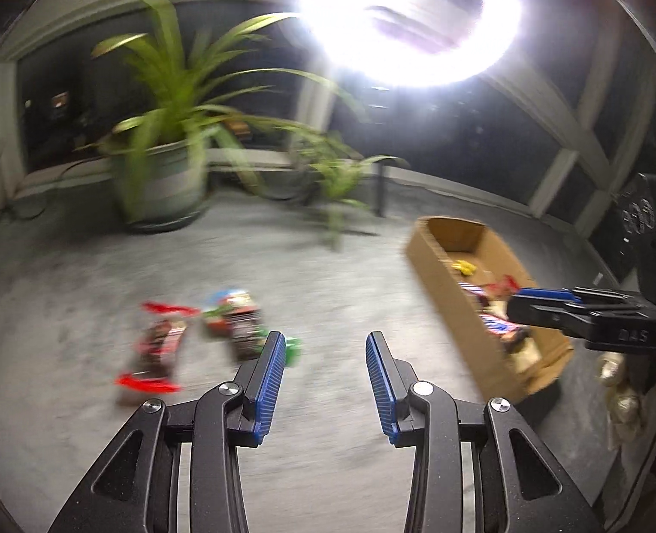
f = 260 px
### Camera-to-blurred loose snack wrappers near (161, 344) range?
172 millimeters

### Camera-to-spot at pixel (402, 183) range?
557 millimeters

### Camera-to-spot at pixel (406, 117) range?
473 millimeters

